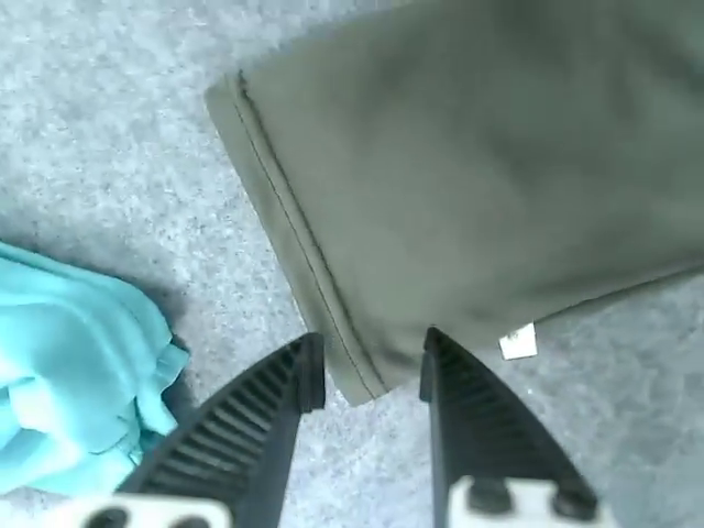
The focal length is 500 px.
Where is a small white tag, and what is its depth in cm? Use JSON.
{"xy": [517, 343], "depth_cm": 23.5}
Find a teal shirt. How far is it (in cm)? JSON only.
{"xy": [66, 363], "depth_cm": 19.5}
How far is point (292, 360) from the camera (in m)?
0.120
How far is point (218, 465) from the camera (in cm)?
8.6
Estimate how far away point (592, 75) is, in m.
0.208
